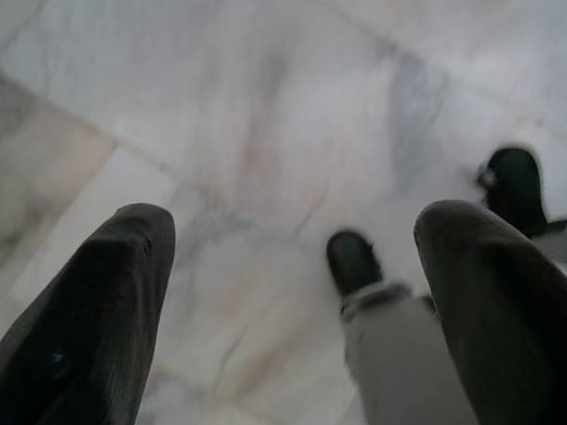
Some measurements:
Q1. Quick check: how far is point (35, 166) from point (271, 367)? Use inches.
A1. 18.8in

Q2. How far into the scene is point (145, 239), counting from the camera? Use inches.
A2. 3.1in, roughly.

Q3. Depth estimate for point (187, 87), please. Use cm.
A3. The depth is 64.1cm.

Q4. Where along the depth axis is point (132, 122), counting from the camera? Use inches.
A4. Roughly 25.6in.

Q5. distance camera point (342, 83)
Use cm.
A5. About 63.2cm.

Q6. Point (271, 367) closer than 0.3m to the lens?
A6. no

